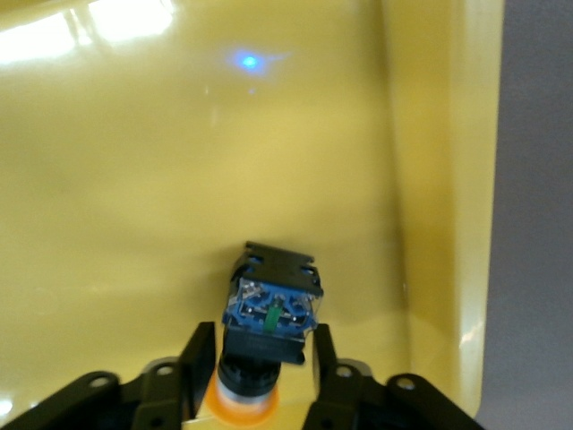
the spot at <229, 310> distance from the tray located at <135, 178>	6.5 cm
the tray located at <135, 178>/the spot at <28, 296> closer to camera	the tray located at <135, 178>
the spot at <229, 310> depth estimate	13.4 cm
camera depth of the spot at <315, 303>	13.5 cm
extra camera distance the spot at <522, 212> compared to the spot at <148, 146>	2.1 cm
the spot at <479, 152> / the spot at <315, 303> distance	7.9 cm
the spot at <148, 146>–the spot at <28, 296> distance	9.8 cm
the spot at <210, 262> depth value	15.9 cm
